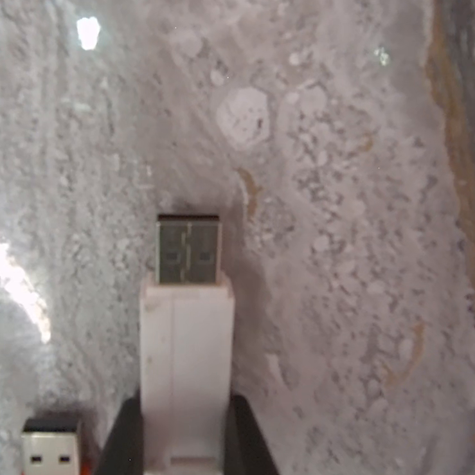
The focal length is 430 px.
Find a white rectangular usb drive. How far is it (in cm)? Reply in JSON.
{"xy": [185, 292], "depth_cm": 8.1}
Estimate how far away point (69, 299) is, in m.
0.089
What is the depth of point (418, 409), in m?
0.100
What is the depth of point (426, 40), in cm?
7.8
